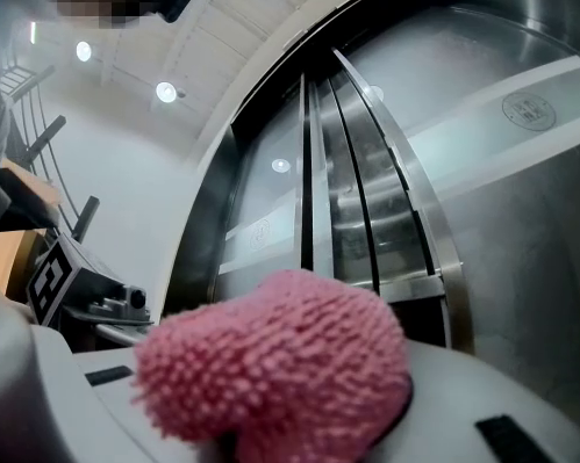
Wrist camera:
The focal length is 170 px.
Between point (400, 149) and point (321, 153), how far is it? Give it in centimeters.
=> 35.2
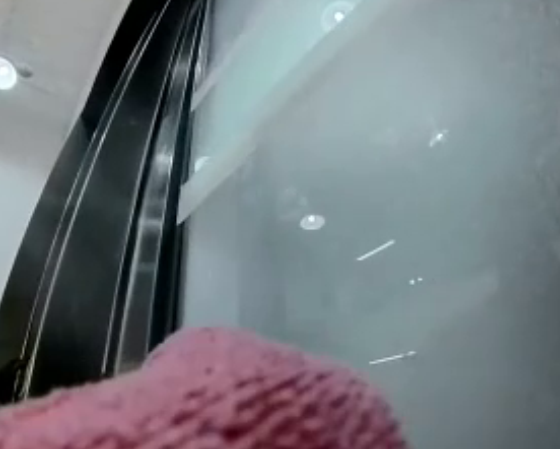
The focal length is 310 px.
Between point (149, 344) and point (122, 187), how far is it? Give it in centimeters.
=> 12.3
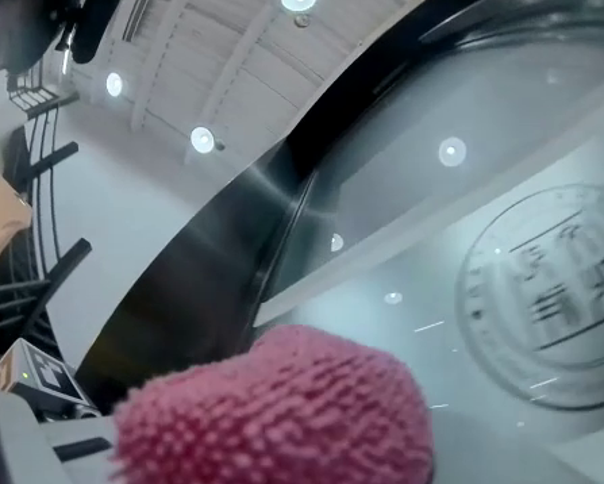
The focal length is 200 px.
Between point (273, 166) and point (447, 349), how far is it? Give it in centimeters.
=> 91.0
